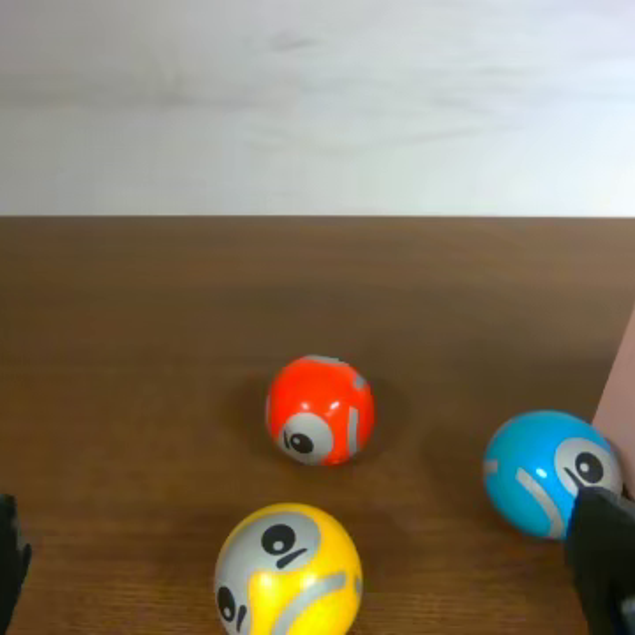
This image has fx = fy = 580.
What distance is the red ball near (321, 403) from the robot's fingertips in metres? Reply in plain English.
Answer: The Euclidean distance from the gripper fingertips to the red ball near (321, 403) is 0.195 m.
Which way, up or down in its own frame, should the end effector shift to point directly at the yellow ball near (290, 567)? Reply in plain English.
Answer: In gripper coordinates, pointing straight at the yellow ball near (290, 567) requires the gripper to move down.
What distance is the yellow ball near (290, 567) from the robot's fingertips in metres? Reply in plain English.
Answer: The Euclidean distance from the gripper fingertips to the yellow ball near (290, 567) is 0.121 m.
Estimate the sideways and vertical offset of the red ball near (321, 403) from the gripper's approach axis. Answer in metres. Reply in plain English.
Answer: To line the gripper up with the red ball near (321, 403) in its own frame, it should move 0.010 m to the right and 0.094 m down.
